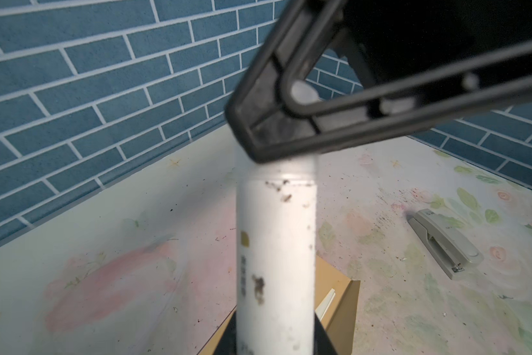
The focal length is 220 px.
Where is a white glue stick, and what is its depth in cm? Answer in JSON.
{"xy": [275, 242], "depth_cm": 5.5}
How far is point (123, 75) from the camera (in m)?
0.391
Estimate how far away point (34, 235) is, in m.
0.363
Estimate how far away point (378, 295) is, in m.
0.312
